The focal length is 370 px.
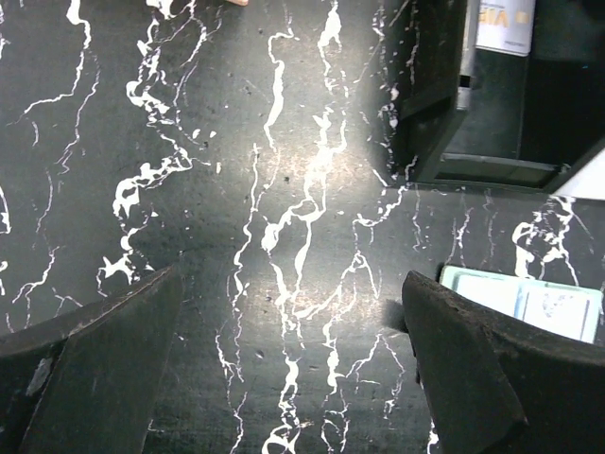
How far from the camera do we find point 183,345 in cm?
27.4

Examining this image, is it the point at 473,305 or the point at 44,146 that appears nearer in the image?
the point at 473,305

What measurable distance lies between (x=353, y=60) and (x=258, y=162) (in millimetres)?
107

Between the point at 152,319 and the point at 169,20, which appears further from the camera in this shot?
the point at 169,20

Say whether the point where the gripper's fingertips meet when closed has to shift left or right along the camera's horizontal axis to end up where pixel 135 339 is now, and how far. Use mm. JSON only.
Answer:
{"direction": "left", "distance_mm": 44}

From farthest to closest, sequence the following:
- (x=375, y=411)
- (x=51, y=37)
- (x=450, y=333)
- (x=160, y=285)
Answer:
(x=375, y=411) → (x=51, y=37) → (x=160, y=285) → (x=450, y=333)

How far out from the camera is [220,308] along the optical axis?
10.88 inches

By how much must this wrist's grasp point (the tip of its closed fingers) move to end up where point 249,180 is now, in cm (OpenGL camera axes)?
(-3.3, 5.5, -12.4)

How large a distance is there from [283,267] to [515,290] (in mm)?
199

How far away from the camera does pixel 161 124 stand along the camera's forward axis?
26.0cm

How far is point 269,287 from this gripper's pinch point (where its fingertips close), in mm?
136

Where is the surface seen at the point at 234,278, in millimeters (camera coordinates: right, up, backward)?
(-45, -36, -277)

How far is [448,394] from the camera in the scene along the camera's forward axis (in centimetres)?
10.4

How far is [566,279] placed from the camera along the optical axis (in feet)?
1.072

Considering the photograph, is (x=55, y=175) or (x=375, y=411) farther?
(x=375, y=411)

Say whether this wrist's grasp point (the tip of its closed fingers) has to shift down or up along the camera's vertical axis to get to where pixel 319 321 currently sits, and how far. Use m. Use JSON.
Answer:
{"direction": "down", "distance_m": 0.053}

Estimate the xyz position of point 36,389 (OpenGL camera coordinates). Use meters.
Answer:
(-0.047, -0.029, -0.066)

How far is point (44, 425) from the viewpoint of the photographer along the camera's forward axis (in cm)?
6.9

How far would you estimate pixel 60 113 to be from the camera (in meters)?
0.249

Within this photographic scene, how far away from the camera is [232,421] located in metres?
0.284

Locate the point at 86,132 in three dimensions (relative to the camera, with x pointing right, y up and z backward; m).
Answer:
(-0.144, 0.066, -0.253)

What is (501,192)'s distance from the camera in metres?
0.310

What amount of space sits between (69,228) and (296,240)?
16.0cm

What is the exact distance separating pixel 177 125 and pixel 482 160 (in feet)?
0.707

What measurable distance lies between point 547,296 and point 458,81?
0.694 ft

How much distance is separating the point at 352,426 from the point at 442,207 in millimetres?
193

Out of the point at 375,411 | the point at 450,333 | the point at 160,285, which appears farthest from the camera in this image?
the point at 375,411
